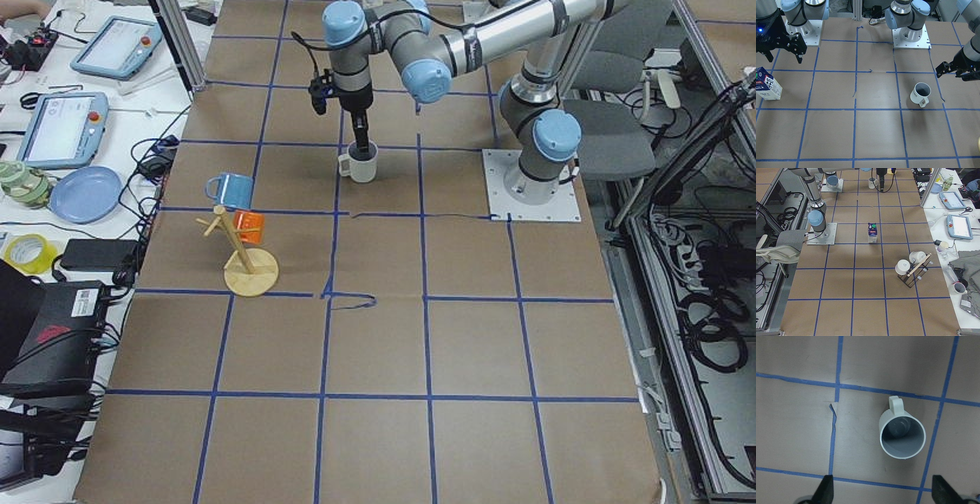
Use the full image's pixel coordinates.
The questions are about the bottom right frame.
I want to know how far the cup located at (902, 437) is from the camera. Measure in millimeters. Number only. 381
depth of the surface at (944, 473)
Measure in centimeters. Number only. 41.5
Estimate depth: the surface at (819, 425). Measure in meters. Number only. 0.385
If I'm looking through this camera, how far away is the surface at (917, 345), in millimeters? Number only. 341
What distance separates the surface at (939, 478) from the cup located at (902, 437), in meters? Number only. 0.246
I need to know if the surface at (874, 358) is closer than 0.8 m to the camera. yep
